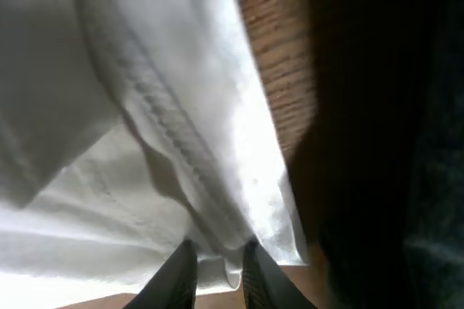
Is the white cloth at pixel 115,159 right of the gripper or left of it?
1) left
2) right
1
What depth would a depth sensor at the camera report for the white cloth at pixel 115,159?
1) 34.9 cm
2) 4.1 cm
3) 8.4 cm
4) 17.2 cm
3
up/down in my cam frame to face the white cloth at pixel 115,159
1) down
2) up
2
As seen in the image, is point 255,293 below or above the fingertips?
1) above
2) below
2
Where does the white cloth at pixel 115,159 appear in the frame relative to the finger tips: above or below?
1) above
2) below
1
